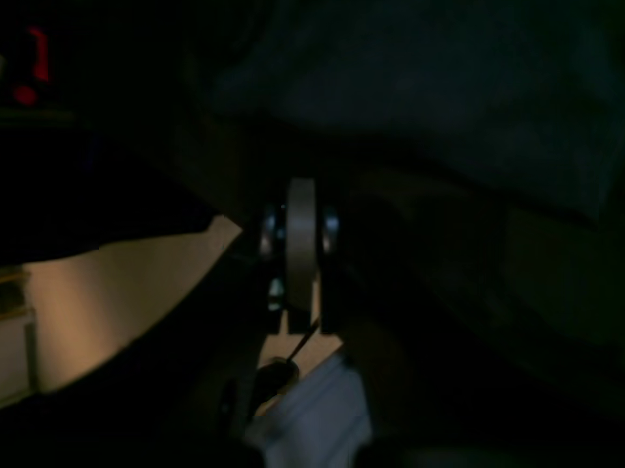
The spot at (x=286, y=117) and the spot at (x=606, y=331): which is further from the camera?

the spot at (x=286, y=117)

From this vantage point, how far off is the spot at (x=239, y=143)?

0.25 metres

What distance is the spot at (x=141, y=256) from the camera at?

1.87 metres

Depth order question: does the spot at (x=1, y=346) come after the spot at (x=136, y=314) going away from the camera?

yes

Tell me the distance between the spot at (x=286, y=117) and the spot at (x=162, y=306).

1.88 metres

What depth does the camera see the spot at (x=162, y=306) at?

1.85 metres

